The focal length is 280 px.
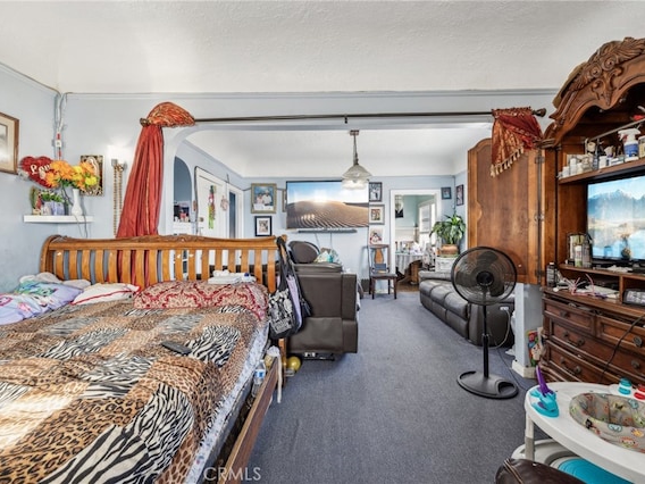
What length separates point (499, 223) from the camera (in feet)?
8.31

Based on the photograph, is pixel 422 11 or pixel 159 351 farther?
pixel 422 11

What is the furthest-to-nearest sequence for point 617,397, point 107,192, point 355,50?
point 107,192 → point 355,50 → point 617,397

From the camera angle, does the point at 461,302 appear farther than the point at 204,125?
Yes

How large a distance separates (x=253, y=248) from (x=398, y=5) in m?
2.05

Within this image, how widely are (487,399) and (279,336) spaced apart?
162cm

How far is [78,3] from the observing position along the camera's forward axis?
182cm

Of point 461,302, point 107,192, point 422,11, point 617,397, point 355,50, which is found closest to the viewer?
point 617,397

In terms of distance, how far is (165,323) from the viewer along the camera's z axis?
63.2 inches

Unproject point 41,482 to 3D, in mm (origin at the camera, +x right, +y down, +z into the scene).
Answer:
(-544, 465, 550)

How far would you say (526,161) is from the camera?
7.36 feet

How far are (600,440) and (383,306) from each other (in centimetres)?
394

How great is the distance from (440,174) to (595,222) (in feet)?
13.7

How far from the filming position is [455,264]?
229 cm

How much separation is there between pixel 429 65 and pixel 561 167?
1313 millimetres

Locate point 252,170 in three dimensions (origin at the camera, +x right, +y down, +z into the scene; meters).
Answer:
(-1.46, -1.48, 5.92)

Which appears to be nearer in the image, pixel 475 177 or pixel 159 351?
pixel 159 351

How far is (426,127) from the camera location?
2.79 metres

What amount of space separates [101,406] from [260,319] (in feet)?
4.01

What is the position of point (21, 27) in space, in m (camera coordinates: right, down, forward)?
(-2.04, -1.45, 1.93)

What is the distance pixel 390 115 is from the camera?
2.60 m

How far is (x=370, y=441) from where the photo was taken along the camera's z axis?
1.68 metres

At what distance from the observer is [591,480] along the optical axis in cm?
107
